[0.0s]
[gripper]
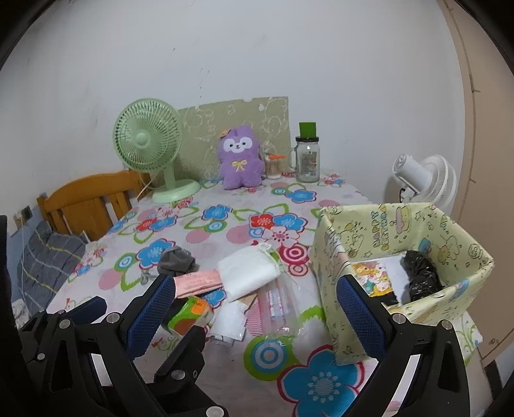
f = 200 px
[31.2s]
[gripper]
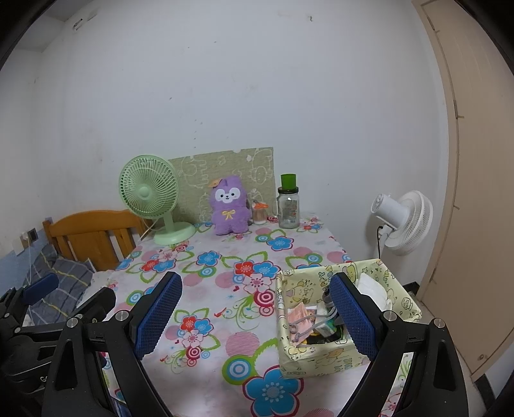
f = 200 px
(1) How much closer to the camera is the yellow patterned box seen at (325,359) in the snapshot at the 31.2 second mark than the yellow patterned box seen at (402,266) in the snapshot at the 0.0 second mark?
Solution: 2.0 inches
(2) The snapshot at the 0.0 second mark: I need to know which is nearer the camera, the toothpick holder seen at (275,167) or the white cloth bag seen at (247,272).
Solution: the white cloth bag
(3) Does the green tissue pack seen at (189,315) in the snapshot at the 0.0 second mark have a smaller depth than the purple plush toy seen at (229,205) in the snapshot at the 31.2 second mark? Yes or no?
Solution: yes
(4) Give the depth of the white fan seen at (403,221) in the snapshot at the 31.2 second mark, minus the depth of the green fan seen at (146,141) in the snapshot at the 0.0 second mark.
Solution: 8.0 inches
